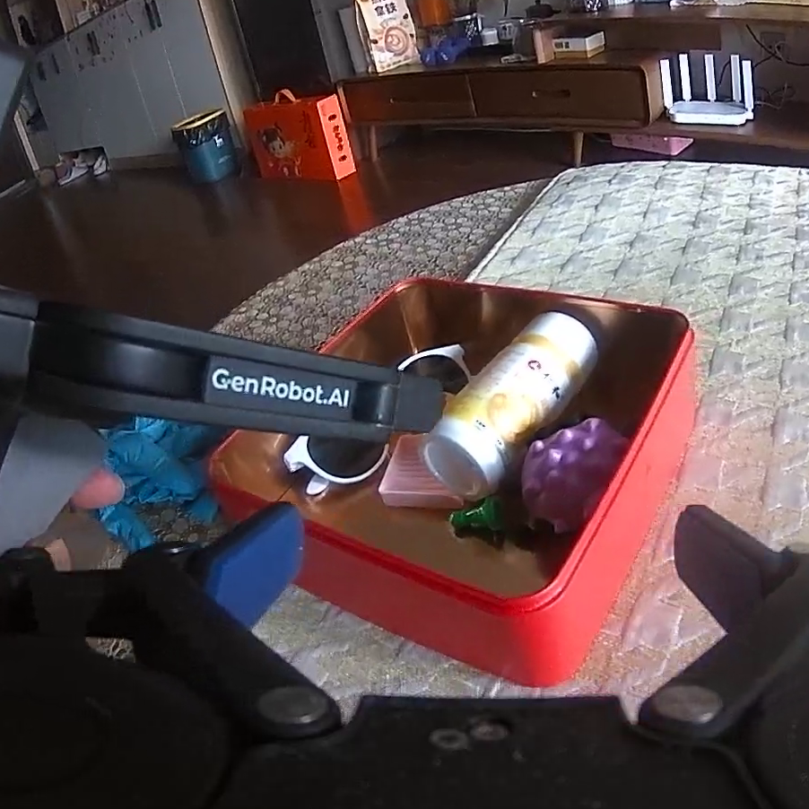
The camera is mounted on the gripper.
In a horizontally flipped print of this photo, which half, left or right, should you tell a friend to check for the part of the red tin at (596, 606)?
Left
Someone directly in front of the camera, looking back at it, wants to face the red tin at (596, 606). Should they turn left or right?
Left
